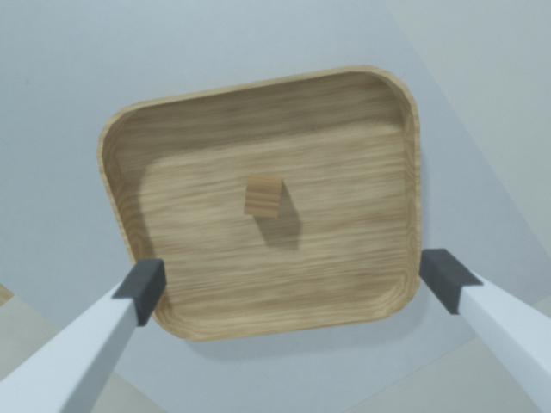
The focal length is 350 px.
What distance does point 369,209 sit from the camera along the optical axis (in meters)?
0.259

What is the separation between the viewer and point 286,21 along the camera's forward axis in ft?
0.716

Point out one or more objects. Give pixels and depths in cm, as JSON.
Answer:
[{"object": "cube", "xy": [263, 195], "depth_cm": 23.2}, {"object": "tray", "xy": [325, 209], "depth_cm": 25.9}]

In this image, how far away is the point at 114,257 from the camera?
0.918 feet

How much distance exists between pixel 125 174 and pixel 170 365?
0.183m

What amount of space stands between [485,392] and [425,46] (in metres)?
0.314

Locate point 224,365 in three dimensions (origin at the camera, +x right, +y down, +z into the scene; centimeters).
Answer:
(-4.7, 14.6, 31.8)

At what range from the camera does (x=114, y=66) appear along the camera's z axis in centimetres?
22.9

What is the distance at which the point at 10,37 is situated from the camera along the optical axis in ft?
0.734

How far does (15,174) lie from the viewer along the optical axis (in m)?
0.256

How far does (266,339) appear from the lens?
307 millimetres

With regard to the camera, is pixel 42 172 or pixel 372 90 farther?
pixel 42 172

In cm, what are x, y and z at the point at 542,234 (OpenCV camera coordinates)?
(20.7, 2.2, 26.8)

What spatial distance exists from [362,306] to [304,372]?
0.093m

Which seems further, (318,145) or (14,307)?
(14,307)

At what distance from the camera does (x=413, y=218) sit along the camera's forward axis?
243mm

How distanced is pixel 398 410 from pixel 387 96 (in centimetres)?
29.5

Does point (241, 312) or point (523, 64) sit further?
point (241, 312)
